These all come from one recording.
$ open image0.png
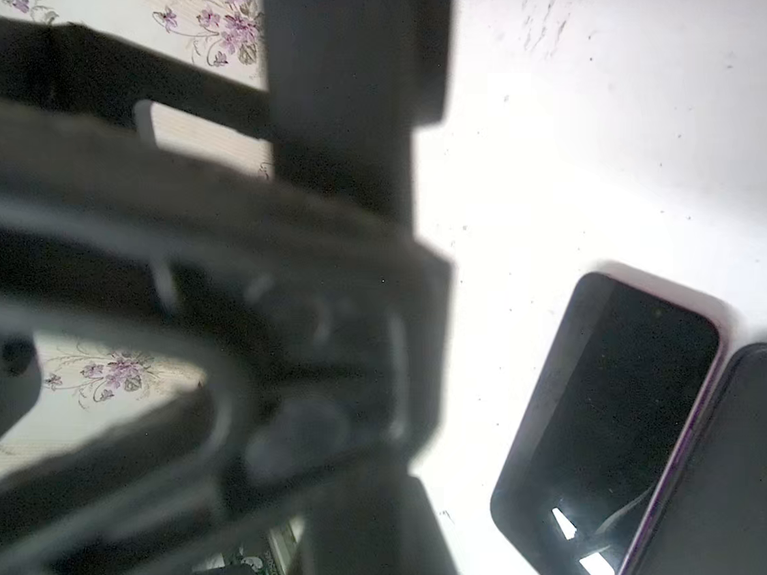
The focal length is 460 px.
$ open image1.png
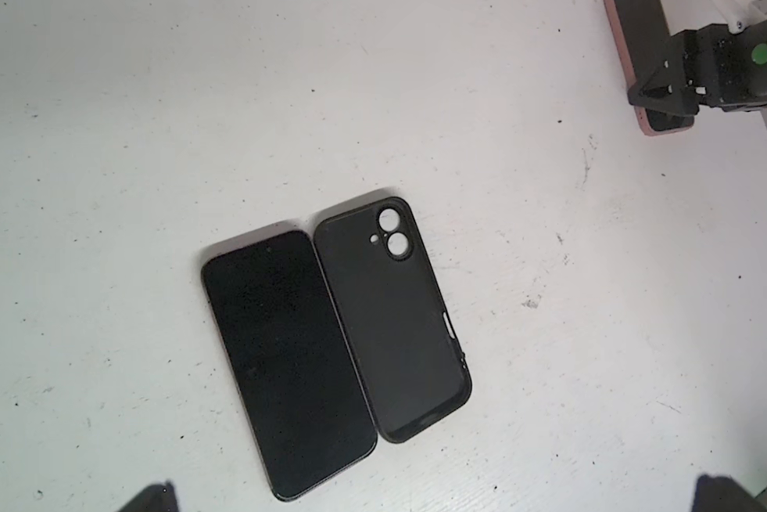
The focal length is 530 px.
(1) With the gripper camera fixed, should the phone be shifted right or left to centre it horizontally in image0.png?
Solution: Left.
